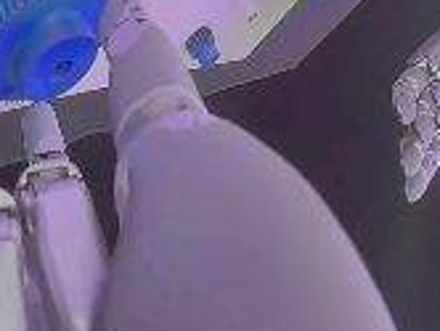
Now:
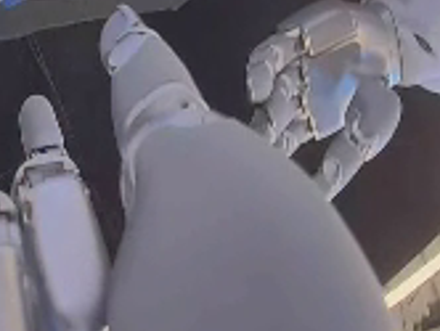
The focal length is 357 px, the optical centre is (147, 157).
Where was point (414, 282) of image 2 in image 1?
out of view
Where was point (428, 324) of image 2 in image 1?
out of view
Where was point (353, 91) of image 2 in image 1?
out of view
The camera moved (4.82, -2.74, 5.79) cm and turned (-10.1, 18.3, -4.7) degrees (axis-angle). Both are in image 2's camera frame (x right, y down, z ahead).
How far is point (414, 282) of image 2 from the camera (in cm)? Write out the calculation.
Match in image 1: out of view, so can't triangulate
Depth: about 209.6 cm
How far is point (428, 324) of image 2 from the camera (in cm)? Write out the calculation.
Match in image 1: out of view, so can't triangulate
Depth: about 263.0 cm
